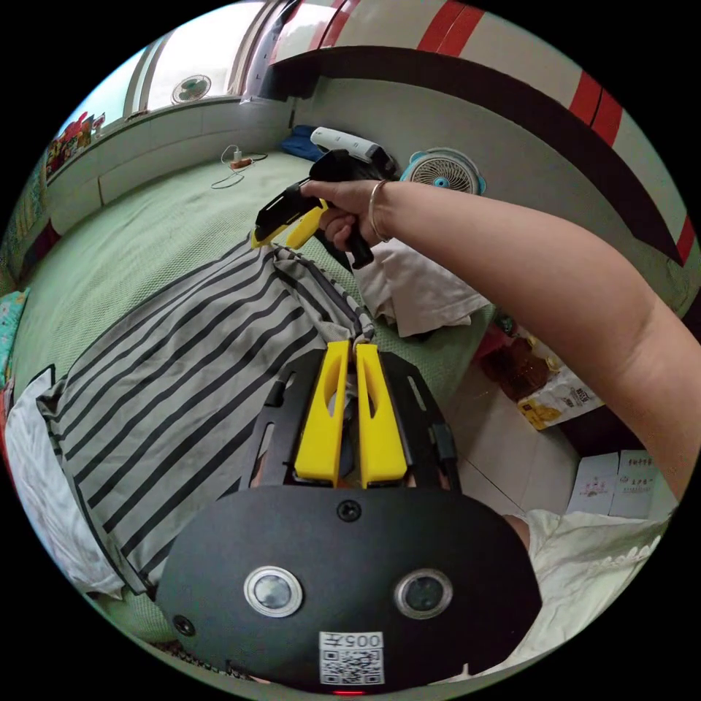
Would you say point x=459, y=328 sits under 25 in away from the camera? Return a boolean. true
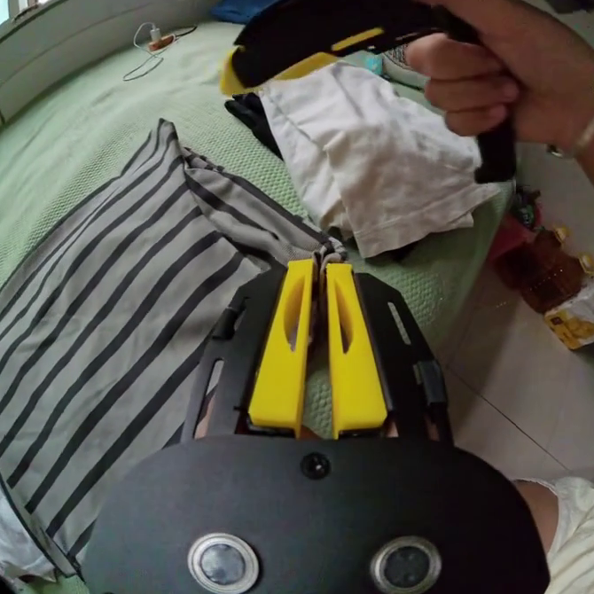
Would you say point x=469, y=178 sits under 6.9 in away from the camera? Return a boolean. false
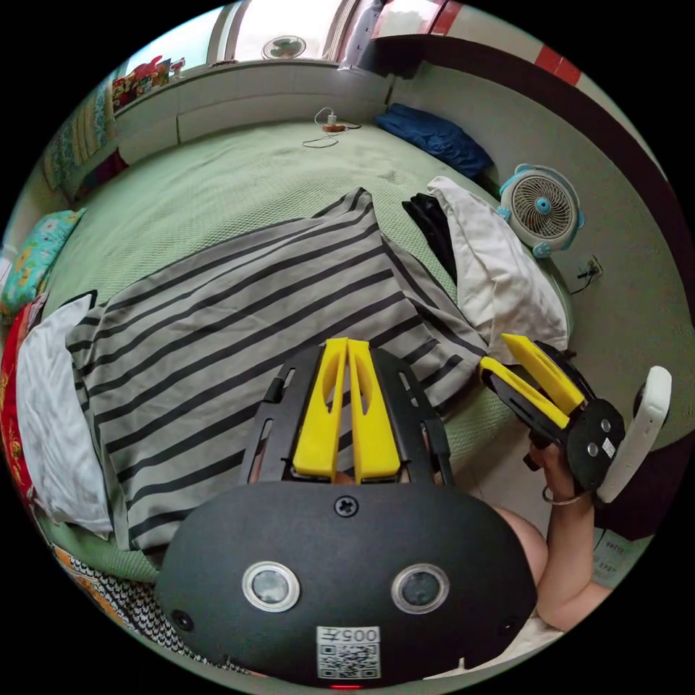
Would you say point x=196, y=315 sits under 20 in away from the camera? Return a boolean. true
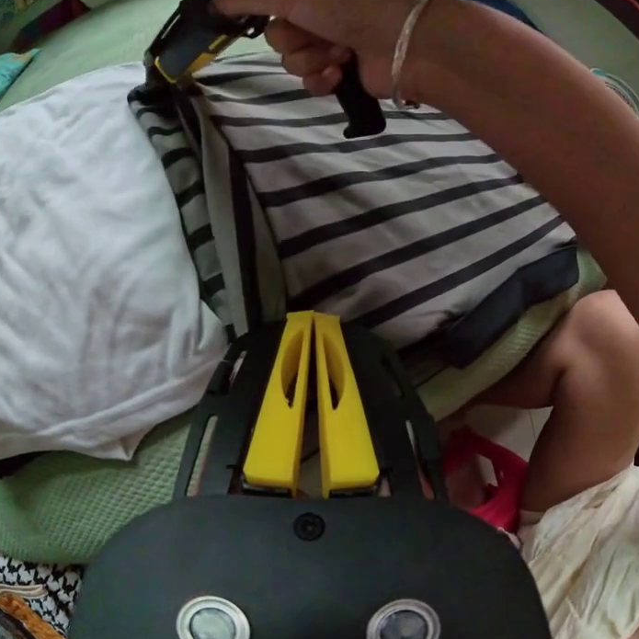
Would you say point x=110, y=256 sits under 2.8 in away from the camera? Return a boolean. false
